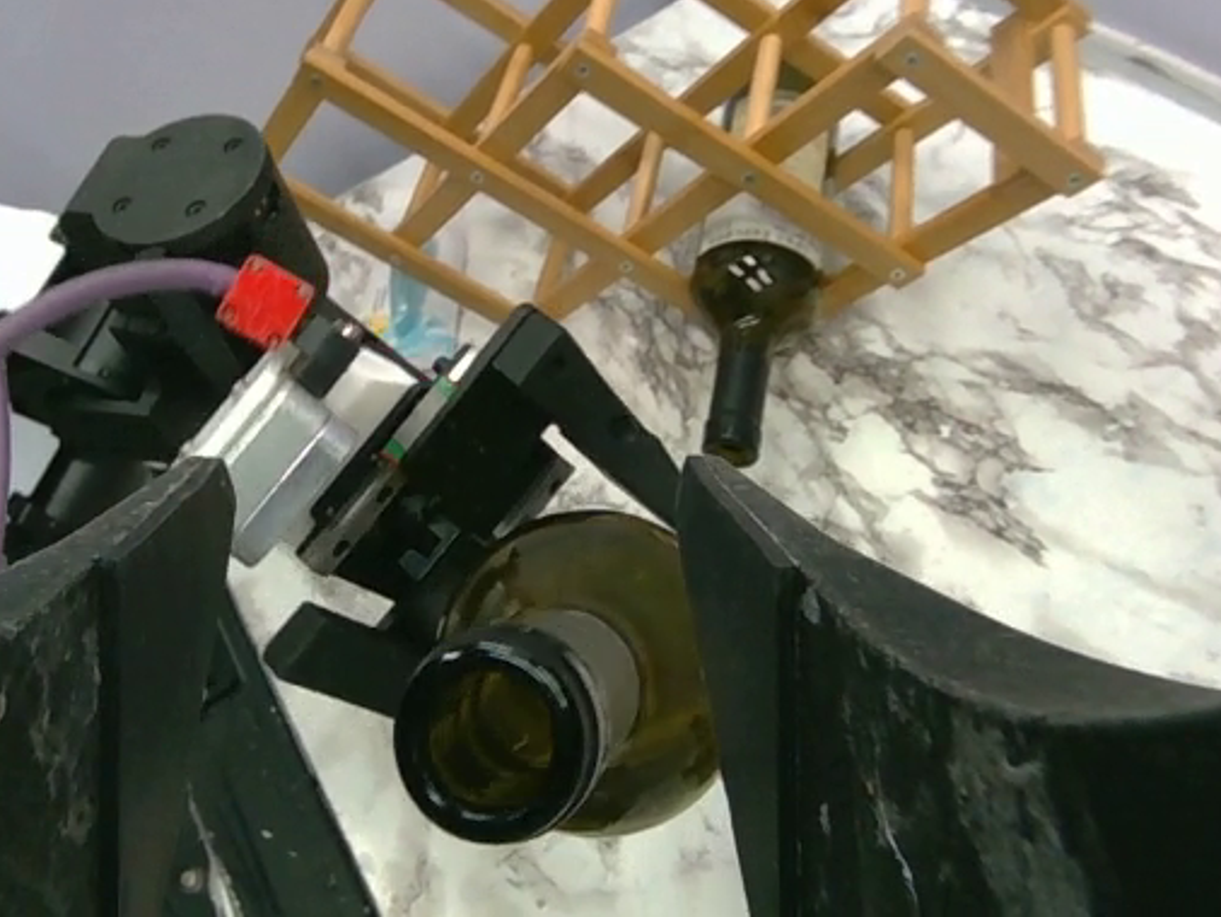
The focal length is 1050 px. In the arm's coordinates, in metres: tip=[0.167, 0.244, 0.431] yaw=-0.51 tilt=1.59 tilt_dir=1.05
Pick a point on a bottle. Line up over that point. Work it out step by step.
Bottle: pixel (551, 734)
Going straight down, the gripper lands: below the image
Error right in the image ≈ 0.008 m
Error up in the image ≈ -0.028 m, after correcting for the viewing angle (in raw pixels, the point is above the landing spot)
Image right, in the arm's axes = (cos(yaw), sin(yaw)) = (cos(-0.51), sin(-0.51)) = (0.873, -0.488)
Image up, in the arm's axes = (-sin(yaw), cos(yaw)) = (0.488, 0.873)
Move = error right * image right + error up * image up = 0.008 * (0.873, -0.488) + (-0.028) * (0.488, 0.873) = (-0.007, -0.028) m
Goal = tip + move = (0.167, 0.244) + (-0.007, -0.028) = (0.160, 0.216) m
Length of the move = sqrt((-0.007)^2 + (-0.028)^2) = 0.029 m
Already lined up (within 0.02 m)? 0.029 >= 0.02, so no
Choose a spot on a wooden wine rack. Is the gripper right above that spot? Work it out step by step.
Wooden wine rack: pixel (1055, 167)
Going straight down, the gripper lands: below the image
Error right in the image ≈ 0.219 m
Error up in the image ≈ 0.298 m
Image right, in the arm's axes = (cos(yaw), sin(yaw)) = (cos(-0.51), sin(-0.51)) = (0.873, -0.488)
Image up, in the arm's axes = (-sin(yaw), cos(yaw)) = (0.488, 0.873)
Move = error right * image right + error up * image up = 0.219 * (0.873, -0.488) + 0.298 * (0.488, 0.873) = (0.337, 0.153) m
Goal = tip + move = (0.167, 0.244) + (0.337, 0.153) = (0.504, 0.397) m
Length of the move = sqrt(0.337^2 + 0.153^2) = 0.370 m
Lined up (within 0.02 m)? 0.370 >= 0.02, so no
